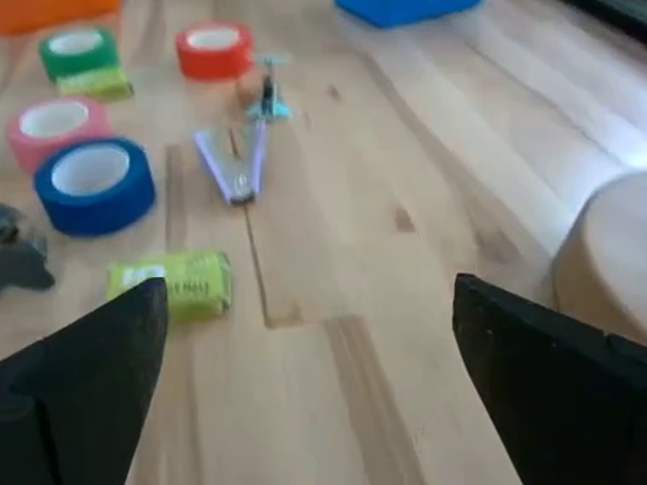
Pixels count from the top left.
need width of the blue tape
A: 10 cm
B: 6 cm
B
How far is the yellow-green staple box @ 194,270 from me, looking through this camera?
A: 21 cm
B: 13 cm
A
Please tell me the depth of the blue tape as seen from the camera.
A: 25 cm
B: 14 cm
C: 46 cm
A
